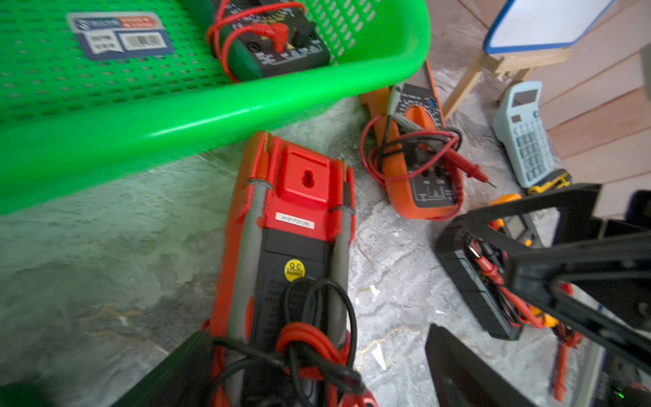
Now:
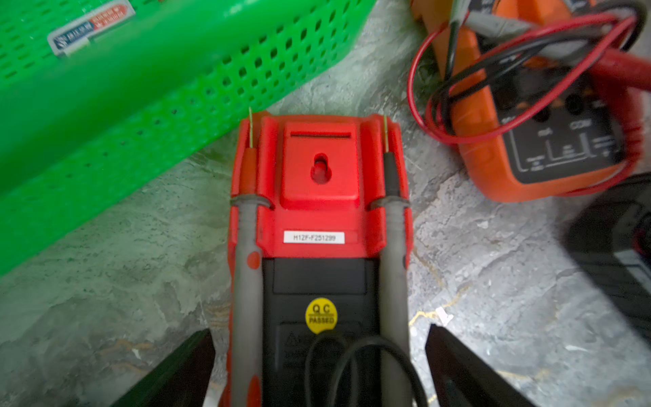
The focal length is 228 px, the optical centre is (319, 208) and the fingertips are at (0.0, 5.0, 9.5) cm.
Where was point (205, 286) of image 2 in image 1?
[203, 260]
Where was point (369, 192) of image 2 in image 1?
[332, 201]
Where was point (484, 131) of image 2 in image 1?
[400, 175]
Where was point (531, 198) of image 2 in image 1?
[420, 218]
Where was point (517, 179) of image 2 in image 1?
[415, 204]
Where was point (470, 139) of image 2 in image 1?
[392, 178]
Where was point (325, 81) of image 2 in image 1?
[307, 124]
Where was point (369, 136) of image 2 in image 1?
[335, 169]
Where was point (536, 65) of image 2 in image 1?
[422, 147]
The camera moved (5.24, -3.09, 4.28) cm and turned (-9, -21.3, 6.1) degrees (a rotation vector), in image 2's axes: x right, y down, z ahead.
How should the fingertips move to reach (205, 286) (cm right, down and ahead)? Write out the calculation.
In image 1: (203, 260)
Lens distortion: small
With the camera's turn undone = (203, 260) rotated by (9, 21.3, -6.1) degrees = (301, 226)
Disparity in x = 301 − 205 = 96 px
Pixels from centre = 301 − 319 = -18 px
Depth = (focal length × move right − pixels from centre × move ahead) / disparity = (228 × 5.24 − (-18) × 4.28) / 96 = (1194.72 − (-77.04)) / 96 = 1271.76 / 96 = 13.2 cm
Right of the camera ≈ -6.6 cm
Down from the camera ≈ 4.2 cm
Offset = (right, down, depth) − fingertips = (-6.6, 4.2, 13.2) − (0.0, 5.0, 9.5) = (-6.6, -0.8, 3.7) cm
Is that point where the fingertips would close? no
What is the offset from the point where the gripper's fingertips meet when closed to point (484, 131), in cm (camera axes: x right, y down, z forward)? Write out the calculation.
In image 1: (400, 175)
Lens distortion: small
With the camera's turn undone = (400, 175) rotated by (9, 21.3, -6.1) degrees = (515, 107)
Disparity in x = 515 − 484 = 31 px
Pixels from centre = 515 − 319 = 196 px
Depth = (focal length × move right − pixels from centre × move ahead) / disparity = (228 × 5.24 − 196 × 4.28) / 31 = (1194.72 − 838.88) / 31 = 355.84 / 31 = 11.5 cm
Right of the camera ≈ 8.3 cm
Down from the camera ≈ -3.7 cm
Offset = (right, down, depth) − fingertips = (8.3, -3.7, 11.5) − (0.0, 5.0, 9.5) = (8.3, -8.7, 2.0) cm
Is that point where the fingertips would close? no
